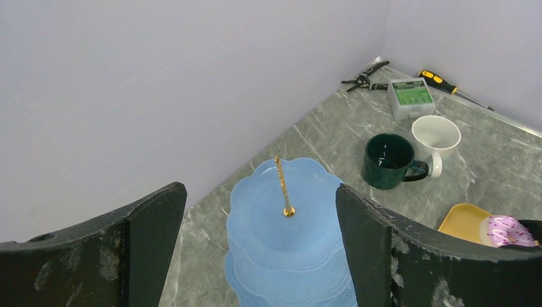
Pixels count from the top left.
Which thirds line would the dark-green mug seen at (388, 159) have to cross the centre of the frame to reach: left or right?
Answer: left
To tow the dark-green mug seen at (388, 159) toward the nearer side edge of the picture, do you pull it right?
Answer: yes
